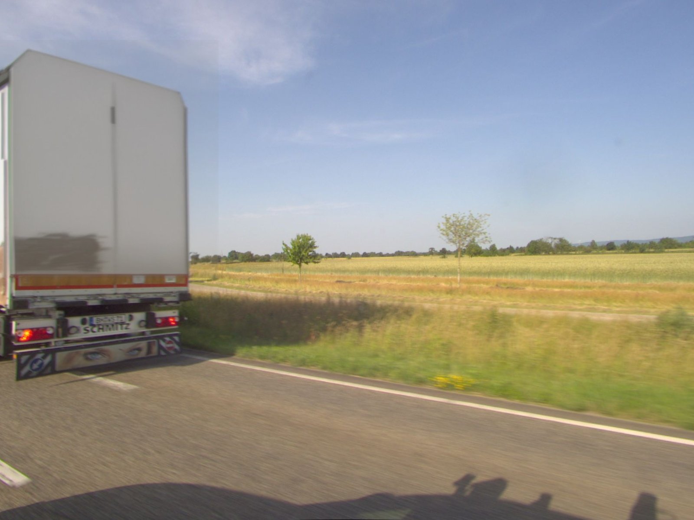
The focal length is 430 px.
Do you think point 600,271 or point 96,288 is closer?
point 96,288

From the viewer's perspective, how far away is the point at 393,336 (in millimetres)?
8796

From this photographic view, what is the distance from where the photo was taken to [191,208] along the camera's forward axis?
23.8 feet

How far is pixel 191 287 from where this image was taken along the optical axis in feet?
23.7

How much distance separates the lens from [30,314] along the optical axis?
573 centimetres

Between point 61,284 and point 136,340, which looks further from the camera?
point 136,340

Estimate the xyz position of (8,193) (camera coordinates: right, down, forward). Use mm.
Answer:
(-4250, -796, 5359)

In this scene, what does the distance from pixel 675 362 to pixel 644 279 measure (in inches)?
1261

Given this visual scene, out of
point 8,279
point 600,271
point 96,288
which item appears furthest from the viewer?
point 600,271

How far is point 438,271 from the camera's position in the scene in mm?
48586

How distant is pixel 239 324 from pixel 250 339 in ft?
5.79

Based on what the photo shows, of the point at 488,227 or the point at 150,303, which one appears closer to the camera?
the point at 150,303

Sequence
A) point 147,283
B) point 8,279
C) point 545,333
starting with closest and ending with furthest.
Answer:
point 8,279 → point 147,283 → point 545,333

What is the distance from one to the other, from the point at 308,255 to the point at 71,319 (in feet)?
96.2

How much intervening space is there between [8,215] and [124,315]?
1.93m

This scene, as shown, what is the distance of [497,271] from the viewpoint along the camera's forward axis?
1691 inches

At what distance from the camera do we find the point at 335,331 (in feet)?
29.6

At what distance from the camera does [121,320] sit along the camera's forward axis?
21.0 ft

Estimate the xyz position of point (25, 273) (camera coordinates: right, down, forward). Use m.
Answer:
(-3.99, 0.16, 5.28)

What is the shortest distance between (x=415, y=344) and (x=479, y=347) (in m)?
1.56

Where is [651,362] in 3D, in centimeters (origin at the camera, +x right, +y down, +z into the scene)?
(525, 171, 729)

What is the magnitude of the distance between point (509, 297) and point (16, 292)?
20.6 metres

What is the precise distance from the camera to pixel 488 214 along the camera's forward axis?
23398 millimetres
